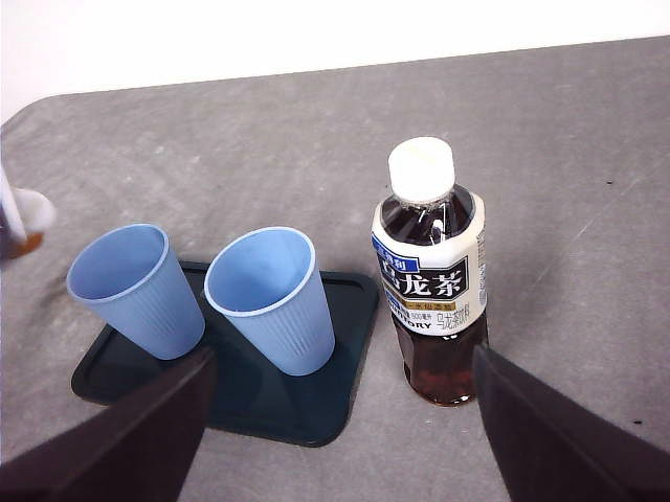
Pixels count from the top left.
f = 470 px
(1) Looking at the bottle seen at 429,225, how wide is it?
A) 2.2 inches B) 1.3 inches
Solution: A
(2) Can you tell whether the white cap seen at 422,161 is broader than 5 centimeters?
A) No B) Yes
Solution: A
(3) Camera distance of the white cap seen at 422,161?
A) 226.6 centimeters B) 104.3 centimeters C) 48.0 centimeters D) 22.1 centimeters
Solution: D
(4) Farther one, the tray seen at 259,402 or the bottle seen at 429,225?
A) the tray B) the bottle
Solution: A
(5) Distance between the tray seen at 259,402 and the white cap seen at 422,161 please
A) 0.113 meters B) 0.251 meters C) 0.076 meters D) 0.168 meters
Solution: B
